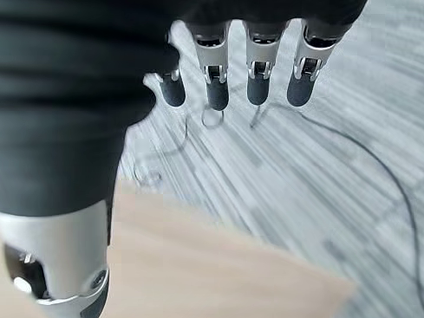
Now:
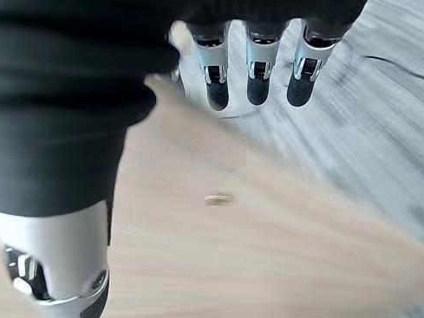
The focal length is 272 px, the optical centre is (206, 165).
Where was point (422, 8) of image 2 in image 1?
hidden
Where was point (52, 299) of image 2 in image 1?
on the gripper
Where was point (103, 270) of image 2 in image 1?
on the gripper
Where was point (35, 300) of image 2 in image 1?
on the gripper
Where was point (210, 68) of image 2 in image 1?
on the gripper
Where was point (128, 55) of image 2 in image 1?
on the gripper
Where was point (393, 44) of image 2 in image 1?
hidden
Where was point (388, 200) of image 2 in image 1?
[303, 235]
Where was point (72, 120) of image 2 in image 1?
on the gripper
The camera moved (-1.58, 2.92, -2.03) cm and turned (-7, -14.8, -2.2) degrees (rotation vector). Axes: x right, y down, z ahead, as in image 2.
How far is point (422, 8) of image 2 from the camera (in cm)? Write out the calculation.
Same point in image 1: hidden, so can't triangulate
Depth by eye ≈ 81.6 cm
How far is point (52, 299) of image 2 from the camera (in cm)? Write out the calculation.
Same point in image 1: it moves with the camera, so can't triangulate
Depth by eye ≈ 7.8 cm
